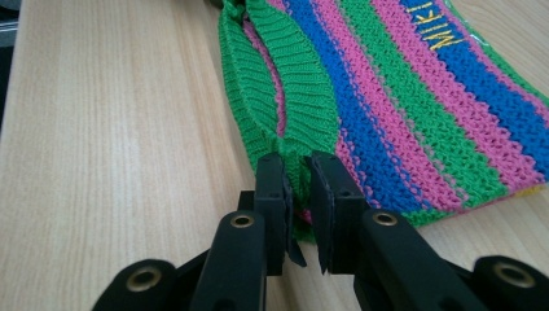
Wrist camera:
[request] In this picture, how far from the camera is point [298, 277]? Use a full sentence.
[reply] Point [298, 277] is at a depth of 10.4 centimetres.
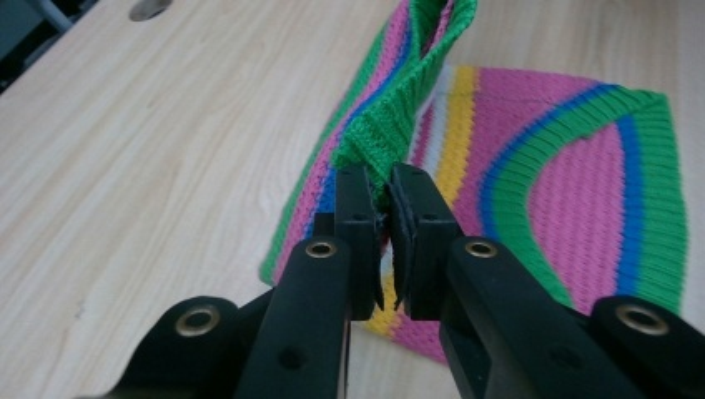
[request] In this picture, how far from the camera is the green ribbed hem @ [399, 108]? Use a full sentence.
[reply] The green ribbed hem @ [399, 108] is at a depth of 12.1 centimetres.
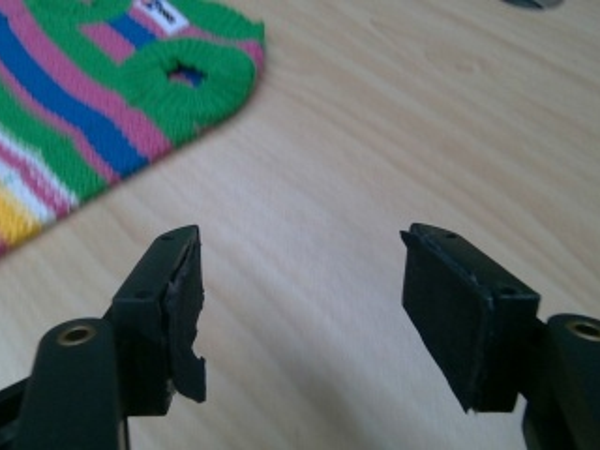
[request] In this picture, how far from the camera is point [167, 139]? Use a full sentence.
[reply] Point [167, 139] is at a depth of 18.6 centimetres.
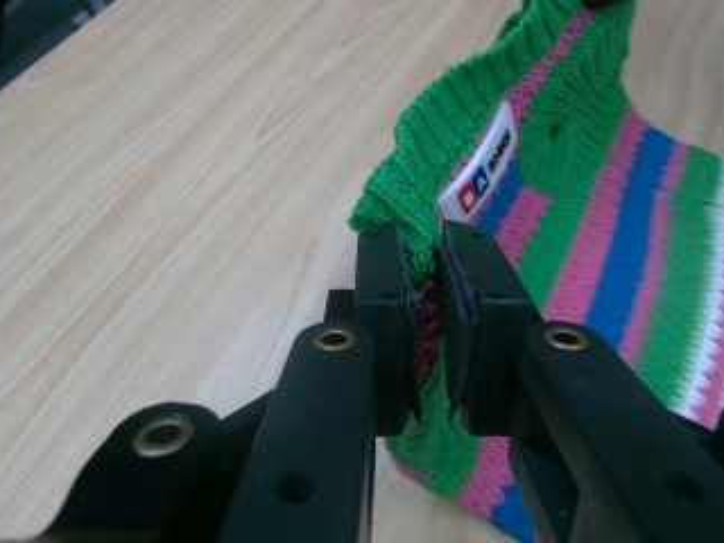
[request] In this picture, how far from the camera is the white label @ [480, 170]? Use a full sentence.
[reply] The white label @ [480, 170] is at a depth of 12.8 centimetres.
